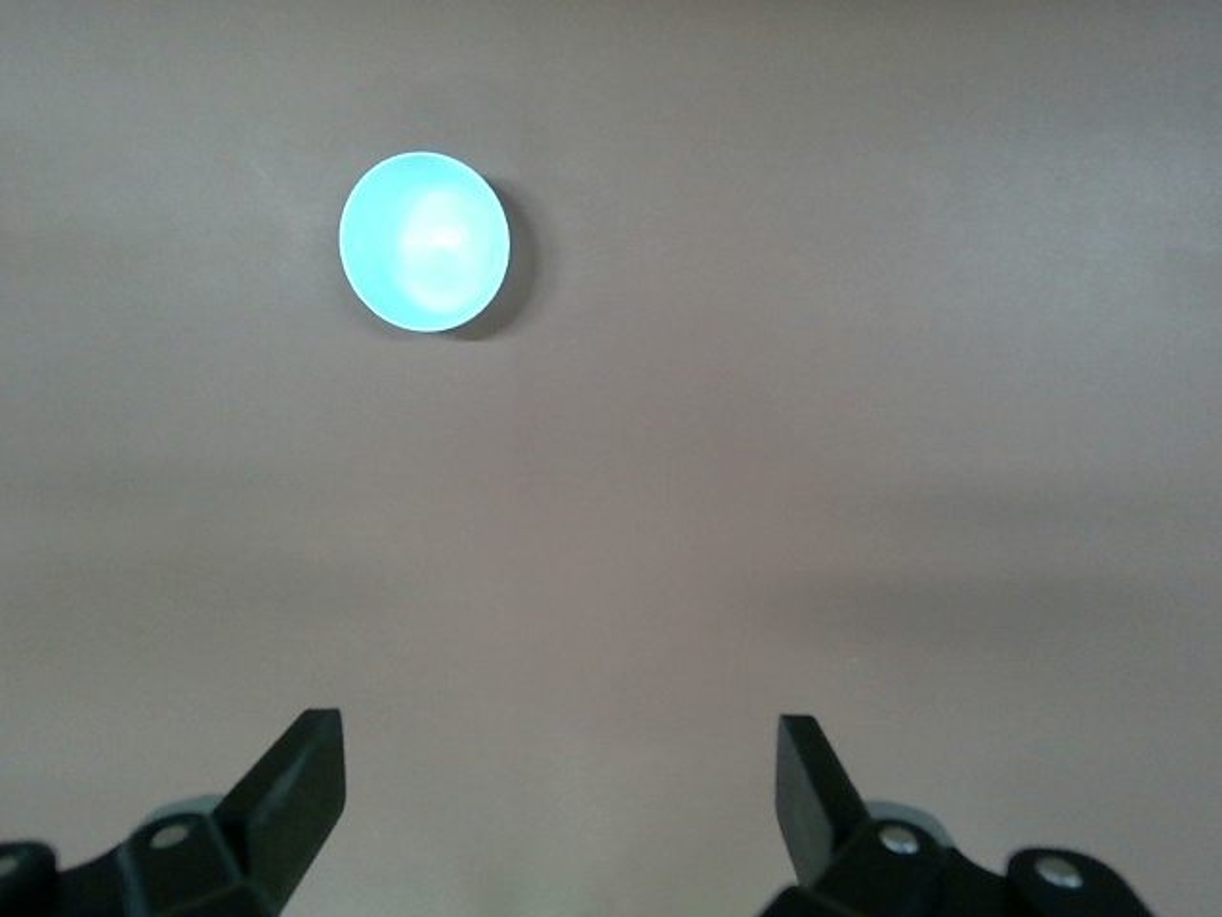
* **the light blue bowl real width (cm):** 12
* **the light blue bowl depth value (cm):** 54
